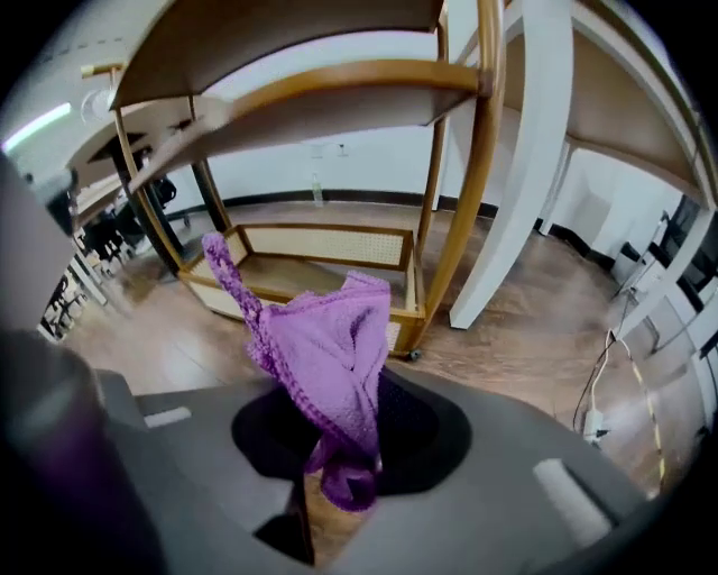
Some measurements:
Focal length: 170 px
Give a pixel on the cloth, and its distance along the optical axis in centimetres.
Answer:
(331, 359), 8.7 centimetres
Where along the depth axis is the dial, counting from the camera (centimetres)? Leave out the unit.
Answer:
Not in the image.
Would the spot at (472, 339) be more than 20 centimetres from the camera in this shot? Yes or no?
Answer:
Yes.
